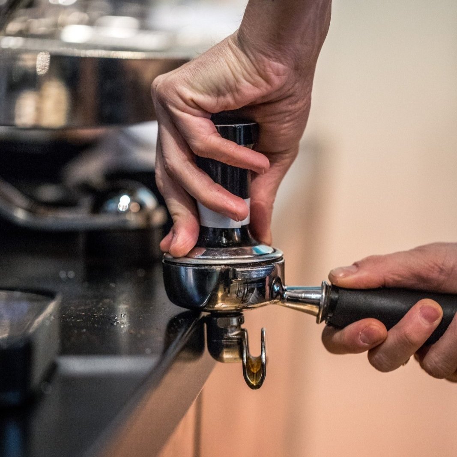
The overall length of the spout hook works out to 3.5 centimetres.
